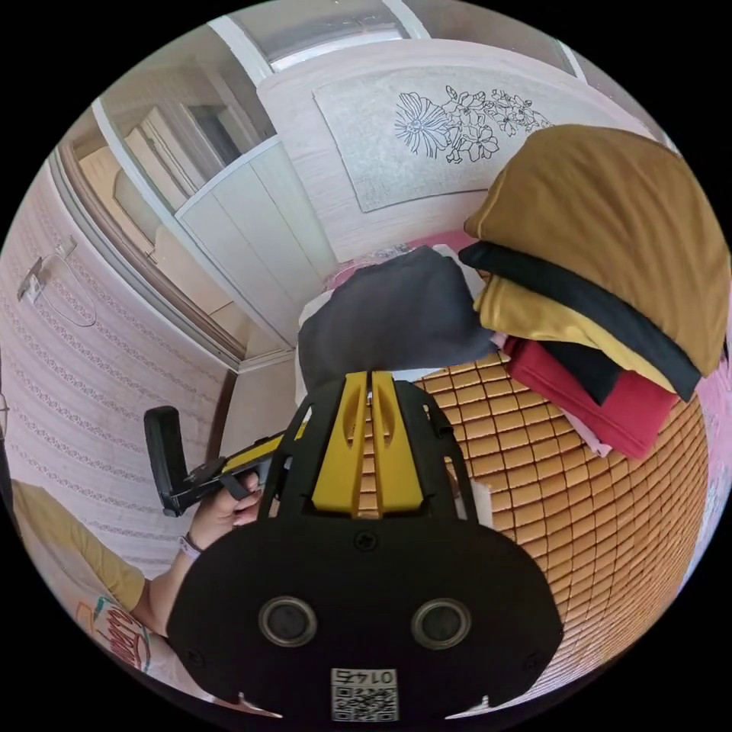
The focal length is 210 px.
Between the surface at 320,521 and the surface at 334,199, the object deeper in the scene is the surface at 334,199.
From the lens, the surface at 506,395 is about 33.9 cm away.
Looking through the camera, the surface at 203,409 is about 118.3 cm away.
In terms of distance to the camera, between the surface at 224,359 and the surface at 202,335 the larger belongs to the surface at 224,359.
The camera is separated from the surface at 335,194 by 41.5 cm.
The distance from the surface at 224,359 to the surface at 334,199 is 143.9 cm.
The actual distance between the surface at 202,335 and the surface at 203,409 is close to 51.4 cm.
